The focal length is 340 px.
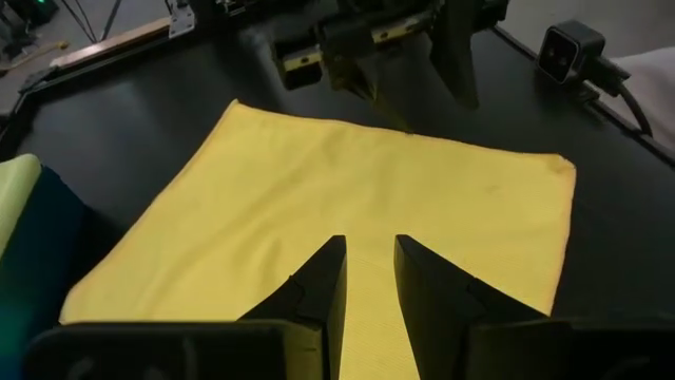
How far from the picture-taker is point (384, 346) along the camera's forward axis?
0.238 metres

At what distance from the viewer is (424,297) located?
0.078 m

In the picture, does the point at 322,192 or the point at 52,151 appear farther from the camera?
the point at 52,151

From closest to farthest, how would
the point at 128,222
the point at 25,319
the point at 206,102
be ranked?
the point at 25,319
the point at 128,222
the point at 206,102

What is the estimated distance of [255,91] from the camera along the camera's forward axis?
0.474m

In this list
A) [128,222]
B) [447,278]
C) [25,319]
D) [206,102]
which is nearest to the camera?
[447,278]

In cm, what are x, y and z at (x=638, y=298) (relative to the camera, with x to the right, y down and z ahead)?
(19.6, 6.8, 22.2)

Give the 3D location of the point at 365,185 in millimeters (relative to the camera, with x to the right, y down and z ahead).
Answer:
(24, -8, 331)

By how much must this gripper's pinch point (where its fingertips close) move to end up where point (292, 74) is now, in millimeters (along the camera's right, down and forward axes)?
(-45, -107, 142)

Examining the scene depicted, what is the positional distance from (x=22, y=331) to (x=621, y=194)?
0.508 m

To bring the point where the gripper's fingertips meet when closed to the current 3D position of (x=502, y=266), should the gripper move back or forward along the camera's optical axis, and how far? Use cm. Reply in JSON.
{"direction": "forward", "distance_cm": 14.4}

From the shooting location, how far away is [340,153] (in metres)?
0.363

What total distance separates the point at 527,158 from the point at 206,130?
0.375 metres

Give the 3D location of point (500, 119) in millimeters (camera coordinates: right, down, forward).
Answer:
(161, -74, 341)

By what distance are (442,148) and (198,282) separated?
0.261 m

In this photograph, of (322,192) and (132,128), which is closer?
(322,192)

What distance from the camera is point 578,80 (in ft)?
1.086

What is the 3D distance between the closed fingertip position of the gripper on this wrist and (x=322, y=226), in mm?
205

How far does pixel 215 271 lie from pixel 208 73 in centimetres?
36.1

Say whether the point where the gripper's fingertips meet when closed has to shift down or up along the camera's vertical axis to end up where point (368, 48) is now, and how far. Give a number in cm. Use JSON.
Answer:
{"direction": "up", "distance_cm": 11.6}

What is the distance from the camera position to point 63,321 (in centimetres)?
31.3

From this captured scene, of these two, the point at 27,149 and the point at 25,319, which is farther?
the point at 27,149

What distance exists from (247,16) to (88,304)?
542mm

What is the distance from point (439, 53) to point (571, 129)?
0.545 feet

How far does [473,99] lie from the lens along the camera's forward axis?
0.747 feet

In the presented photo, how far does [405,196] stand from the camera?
0.311m

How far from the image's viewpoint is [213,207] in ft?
1.173
